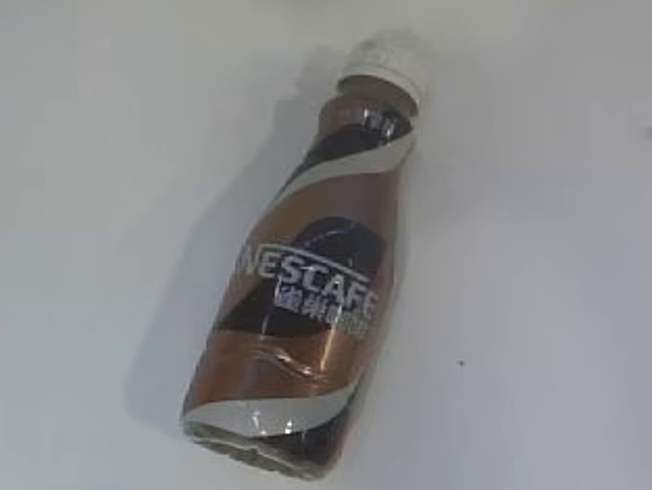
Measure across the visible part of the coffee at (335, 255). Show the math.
Actual size ≈ 5.4 cm
Opposite edges: (254, 225), (395, 277)
Size in pixels = √((395 − 254)² + (277 − 225)²) = 150 px
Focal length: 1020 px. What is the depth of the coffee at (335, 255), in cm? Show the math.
Distance = focal length × actual size ÷ size in pixels = 1020 × 5.4 ÷ 150 = 36.7 cm
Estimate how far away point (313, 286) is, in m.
0.349
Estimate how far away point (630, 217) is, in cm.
43.4
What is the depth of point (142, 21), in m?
0.420
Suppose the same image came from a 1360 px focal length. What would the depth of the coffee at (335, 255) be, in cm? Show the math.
Distance = focal length × actual size ÷ size in pixels = 1360 × 5.4 ÷ 150 = 49.0 cm
